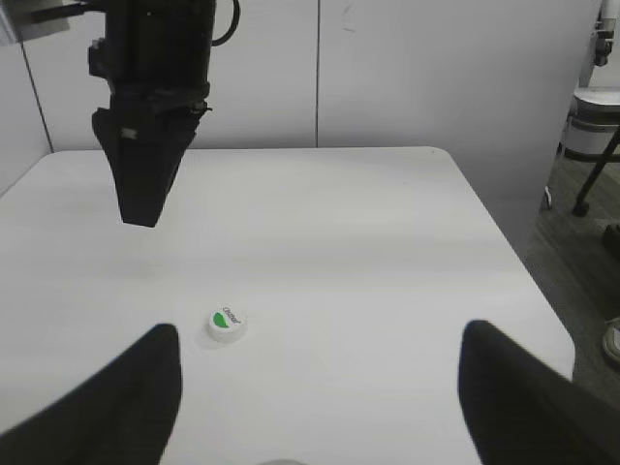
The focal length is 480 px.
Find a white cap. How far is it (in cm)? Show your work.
Location: (227, 325)
Edges: (207, 325), (246, 325)
Apparent size = 246 - 207 = 39 px
Physical size ≈ 3.3 cm
Distance = focal length × physical size / apparent size = 480 × 3.3 / 39 = 40.6 cm
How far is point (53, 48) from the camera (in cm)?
67.7
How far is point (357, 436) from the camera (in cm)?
32.4
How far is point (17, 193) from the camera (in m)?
0.63
